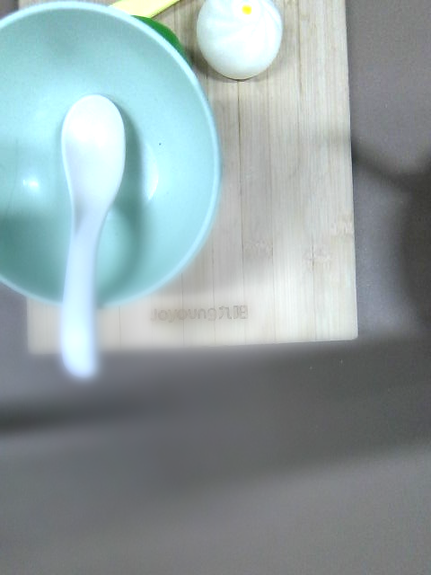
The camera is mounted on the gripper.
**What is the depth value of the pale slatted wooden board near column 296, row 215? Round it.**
31 cm

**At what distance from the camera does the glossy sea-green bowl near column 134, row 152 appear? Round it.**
24 cm

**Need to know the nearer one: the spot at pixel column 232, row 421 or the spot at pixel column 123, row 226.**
The spot at pixel column 123, row 226

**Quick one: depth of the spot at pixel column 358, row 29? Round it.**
33 cm

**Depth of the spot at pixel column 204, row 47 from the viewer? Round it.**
29 cm

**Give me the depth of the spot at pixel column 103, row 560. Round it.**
31 cm

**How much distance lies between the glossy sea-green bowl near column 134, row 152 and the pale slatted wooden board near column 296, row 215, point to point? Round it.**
13 cm

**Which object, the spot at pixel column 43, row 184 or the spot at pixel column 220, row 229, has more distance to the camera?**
The spot at pixel column 220, row 229

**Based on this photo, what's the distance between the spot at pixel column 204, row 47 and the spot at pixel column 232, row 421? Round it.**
27 cm

